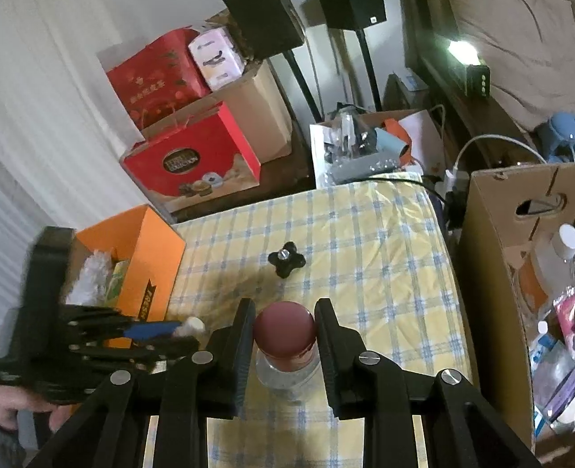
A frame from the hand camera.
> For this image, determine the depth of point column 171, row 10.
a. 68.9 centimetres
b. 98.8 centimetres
a. 68.9 centimetres
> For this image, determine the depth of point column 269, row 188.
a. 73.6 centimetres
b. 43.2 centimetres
a. 73.6 centimetres
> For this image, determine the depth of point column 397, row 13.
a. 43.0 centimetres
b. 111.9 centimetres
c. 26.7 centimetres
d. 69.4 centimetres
d. 69.4 centimetres
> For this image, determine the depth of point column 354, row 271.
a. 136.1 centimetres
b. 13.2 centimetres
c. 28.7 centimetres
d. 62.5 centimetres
c. 28.7 centimetres
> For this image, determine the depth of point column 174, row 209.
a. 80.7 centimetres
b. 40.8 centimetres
a. 80.7 centimetres
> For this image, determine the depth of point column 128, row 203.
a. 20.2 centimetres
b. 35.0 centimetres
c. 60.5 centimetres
c. 60.5 centimetres
